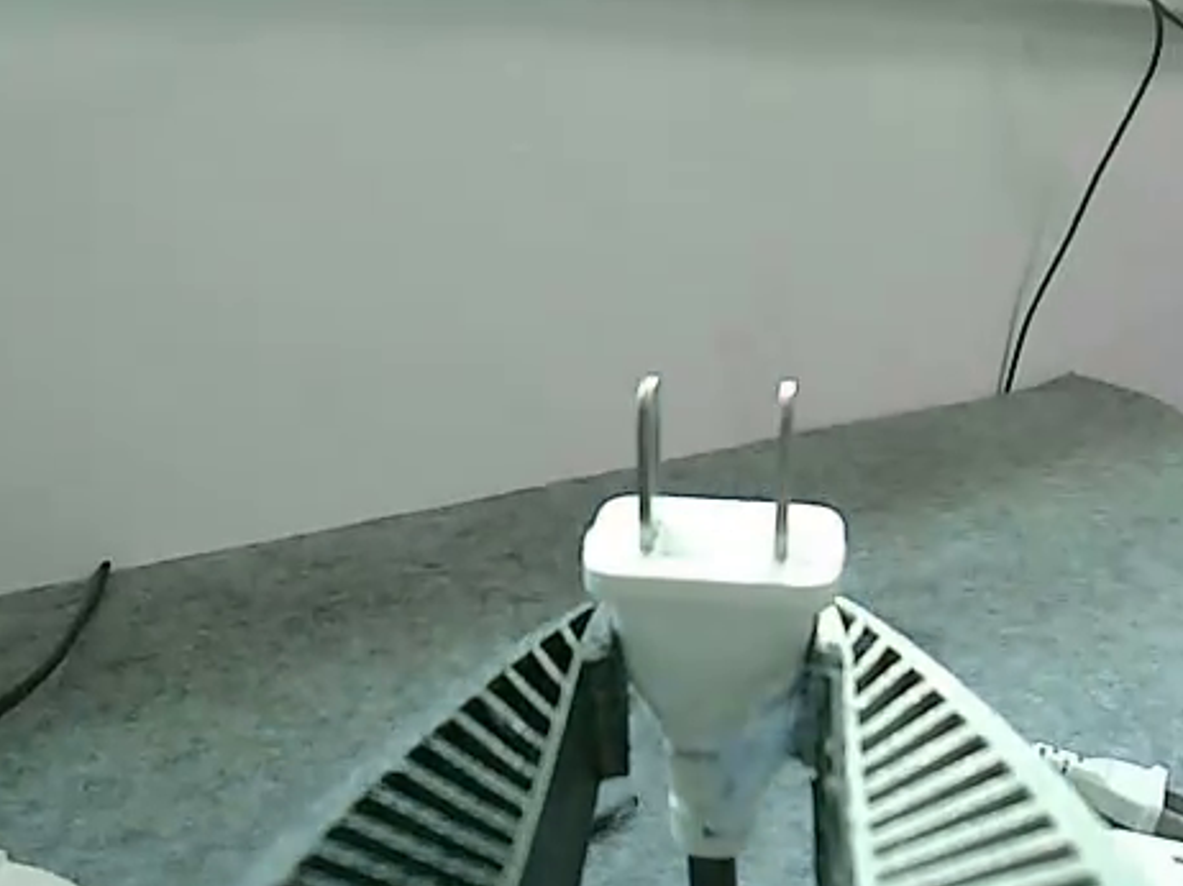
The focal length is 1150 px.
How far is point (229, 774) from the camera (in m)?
0.337
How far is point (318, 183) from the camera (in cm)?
43.4
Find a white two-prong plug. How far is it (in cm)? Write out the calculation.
Pixel: (713, 587)
Endpoints: (586, 570), (811, 639)
Apparent span = √((811 - 586)² + (639 - 570)²) = 235 px
Actual span ≈ 2.5 cm
Depth = focal length × actual span / apparent span = 1150 × 2.5 / 235 = 12.2 cm
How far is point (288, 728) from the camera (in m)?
0.359
